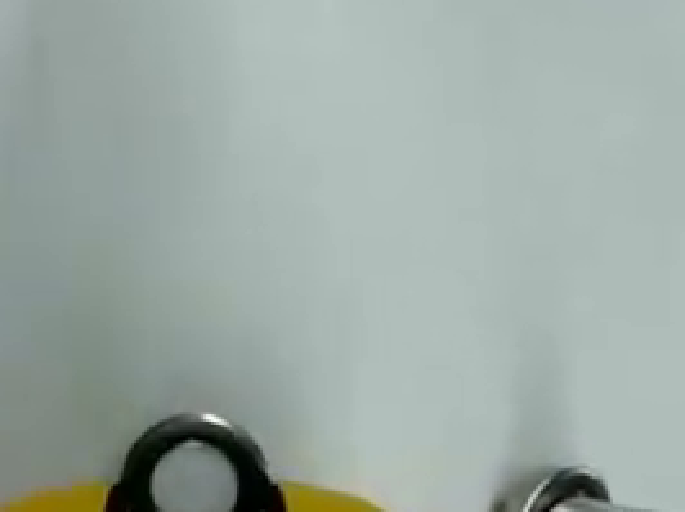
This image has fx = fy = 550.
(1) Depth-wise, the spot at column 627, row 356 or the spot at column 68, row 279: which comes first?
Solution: the spot at column 68, row 279
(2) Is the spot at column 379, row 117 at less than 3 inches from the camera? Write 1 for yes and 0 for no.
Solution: 0
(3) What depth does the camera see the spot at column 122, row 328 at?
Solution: roughly 4.9 inches
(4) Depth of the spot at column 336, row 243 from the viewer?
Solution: roughly 5.7 inches
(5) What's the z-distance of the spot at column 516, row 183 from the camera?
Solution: roughly 6.5 inches
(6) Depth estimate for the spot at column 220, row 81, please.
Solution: roughly 5.8 inches
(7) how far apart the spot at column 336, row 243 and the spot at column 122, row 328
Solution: roughly 2.3 inches
